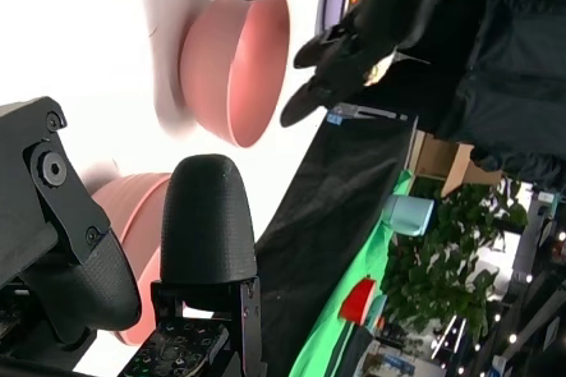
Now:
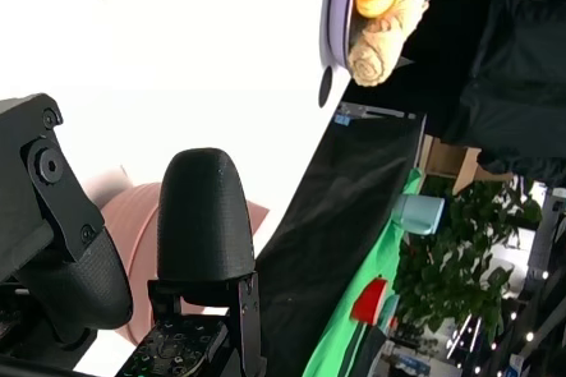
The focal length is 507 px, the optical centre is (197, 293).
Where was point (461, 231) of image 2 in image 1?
[449, 234]
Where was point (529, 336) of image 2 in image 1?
[512, 338]
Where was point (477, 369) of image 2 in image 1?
[460, 370]
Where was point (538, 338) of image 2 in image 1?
[521, 340]
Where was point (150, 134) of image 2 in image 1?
[143, 129]
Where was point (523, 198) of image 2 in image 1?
[509, 202]
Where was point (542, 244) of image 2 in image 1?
[527, 248]
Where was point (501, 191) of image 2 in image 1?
[488, 194]
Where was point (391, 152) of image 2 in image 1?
[382, 153]
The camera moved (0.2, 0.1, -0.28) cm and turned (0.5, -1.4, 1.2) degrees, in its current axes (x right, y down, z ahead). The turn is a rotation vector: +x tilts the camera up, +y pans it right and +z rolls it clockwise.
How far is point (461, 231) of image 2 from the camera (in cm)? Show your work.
In image 1: (449, 234)
Lens distortion: small
Corrected for the turn = (449, 234) rotated by (-0.5, 1.4, -1.2) degrees = (463, 232)
Shift in x = 463 - 461 = 2 px, too small to triangulate
Depth: about 286.9 cm
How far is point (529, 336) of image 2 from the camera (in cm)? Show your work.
In image 1: (512, 338)
Lens distortion: small
Corrected for the turn = (512, 338) rotated by (-0.5, 1.4, -1.2) degrees = (531, 336)
Shift in x = 531 - 529 = 2 px, too small to triangulate
Depth: about 400.7 cm
